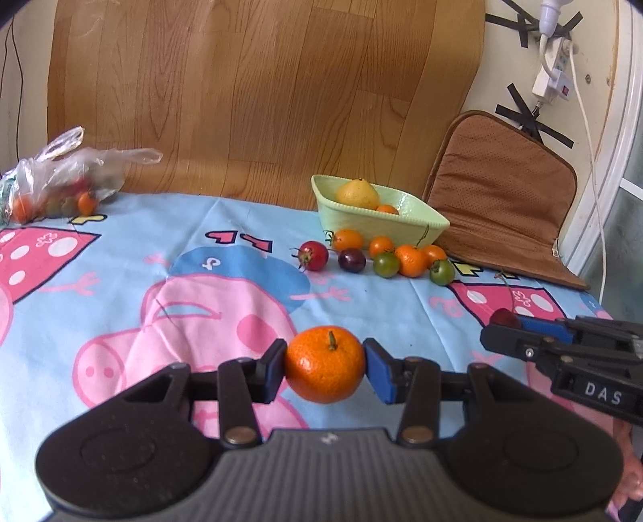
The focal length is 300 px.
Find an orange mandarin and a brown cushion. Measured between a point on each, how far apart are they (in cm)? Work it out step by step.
Orange mandarin: at (324, 363), depth ≈ 12.9 cm
Brown cushion: at (502, 192), depth ≈ 47.7 cm
Difference across the image ≈ 38.0 cm
Depth difference = 47.7 - 12.9 = 34.8 cm
Total distance = √(difference across the image² + depth difference²) = √(38.0² + 34.8²) = 51.5 cm
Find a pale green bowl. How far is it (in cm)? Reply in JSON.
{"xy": [426, 222], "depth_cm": 33.3}
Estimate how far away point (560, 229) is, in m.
0.546
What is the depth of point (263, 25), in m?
0.308
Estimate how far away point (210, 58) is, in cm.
33.0
